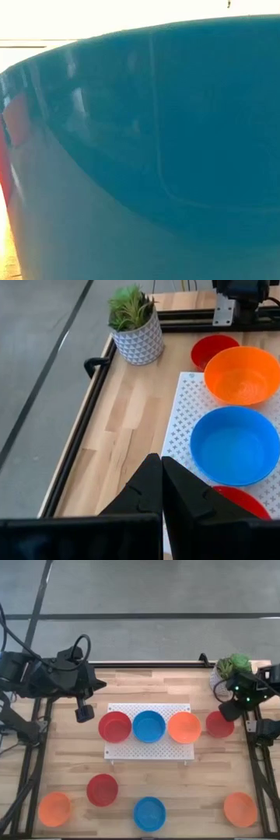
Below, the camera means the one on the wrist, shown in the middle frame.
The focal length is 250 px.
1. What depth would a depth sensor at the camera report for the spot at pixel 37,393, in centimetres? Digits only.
203.0
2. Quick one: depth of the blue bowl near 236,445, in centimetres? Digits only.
38.7
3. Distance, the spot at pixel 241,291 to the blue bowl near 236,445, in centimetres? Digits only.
39.3
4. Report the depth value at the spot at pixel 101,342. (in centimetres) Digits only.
215.2
